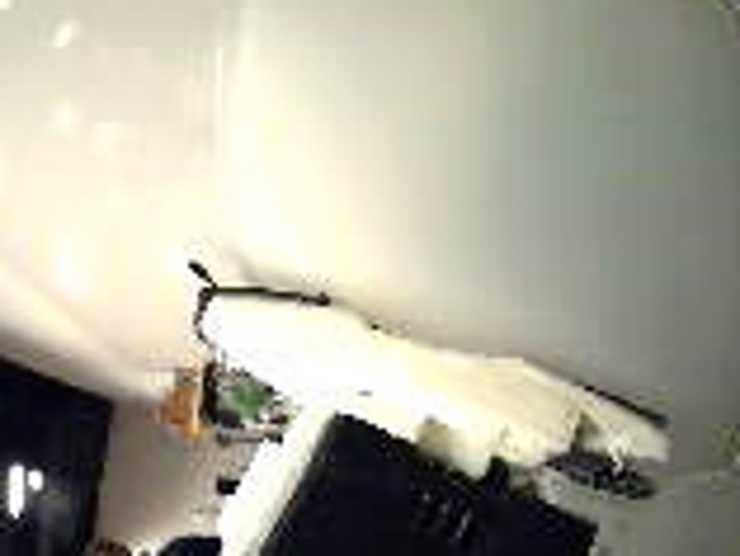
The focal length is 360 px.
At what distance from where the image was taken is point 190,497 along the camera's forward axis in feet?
14.251

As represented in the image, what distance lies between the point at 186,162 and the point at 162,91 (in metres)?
0.189

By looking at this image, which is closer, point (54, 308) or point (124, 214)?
point (124, 214)

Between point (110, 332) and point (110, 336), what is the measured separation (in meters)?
0.092

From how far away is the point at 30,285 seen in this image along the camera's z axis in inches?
43.65

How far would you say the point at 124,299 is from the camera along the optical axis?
1281 mm

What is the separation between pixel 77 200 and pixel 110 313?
2.945 feet

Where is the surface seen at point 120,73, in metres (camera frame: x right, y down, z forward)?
(-0.382, -0.397, 0.505)

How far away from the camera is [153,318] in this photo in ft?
4.855

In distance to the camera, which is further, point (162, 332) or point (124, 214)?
point (162, 332)

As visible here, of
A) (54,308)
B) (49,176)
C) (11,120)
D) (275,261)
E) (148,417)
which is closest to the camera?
(11,120)

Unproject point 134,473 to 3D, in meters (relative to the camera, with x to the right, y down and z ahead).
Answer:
(-3.620, 3.089, 4.248)

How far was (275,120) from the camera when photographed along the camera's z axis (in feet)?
2.173

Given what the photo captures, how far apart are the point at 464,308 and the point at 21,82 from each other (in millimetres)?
886

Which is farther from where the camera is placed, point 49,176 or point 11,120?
point 49,176

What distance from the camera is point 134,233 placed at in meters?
0.916

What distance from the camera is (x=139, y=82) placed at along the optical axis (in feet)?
1.751

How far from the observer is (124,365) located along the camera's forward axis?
2278 millimetres

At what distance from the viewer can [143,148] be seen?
666mm

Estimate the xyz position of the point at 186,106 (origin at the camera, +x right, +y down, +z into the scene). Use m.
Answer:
(-0.304, -0.341, 0.601)

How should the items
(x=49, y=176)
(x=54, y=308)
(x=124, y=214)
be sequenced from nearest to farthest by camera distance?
(x=49, y=176), (x=124, y=214), (x=54, y=308)

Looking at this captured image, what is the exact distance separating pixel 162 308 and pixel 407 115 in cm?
127.6

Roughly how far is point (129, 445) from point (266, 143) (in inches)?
233.98
